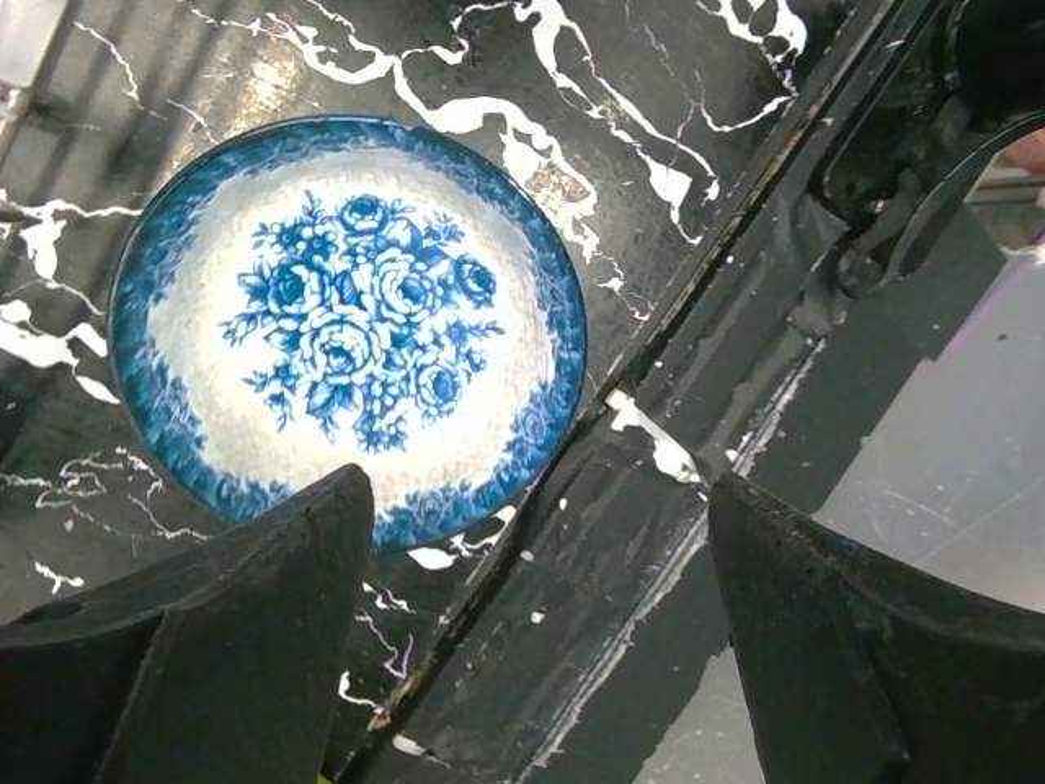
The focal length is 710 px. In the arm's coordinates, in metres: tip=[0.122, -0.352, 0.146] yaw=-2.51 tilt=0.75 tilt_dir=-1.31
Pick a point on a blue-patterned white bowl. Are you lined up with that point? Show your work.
Blue-patterned white bowl: pixel (346, 311)
Going straight down, the gripper lands at: (459, 407)
Offset right in the picture ≈ -0.033 m
Offset up in the picture ≈ 0.031 m
Picture right, in the arm's axes = (cos(yaw), sin(yaw)) = (cos(-2.51), sin(-2.51)) = (-0.807, -0.590)
Picture up, in the arm's axes = (-sin(yaw), cos(yaw)) = (0.590, -0.807)
Move = offset right × picture right + offset up × picture up = -0.033 × (-0.807, -0.590) + 0.031 × (0.590, -0.807) = (0.045, -0.006) m
Target = tip + move = (0.122, -0.352) + (0.045, -0.006) = (0.167, -0.358) m
Distance to move = √(0.045² + (-0.006)²) = 0.045 m
Lined up (within 0.02 m)? 0.045 ≥ 0.02, so no
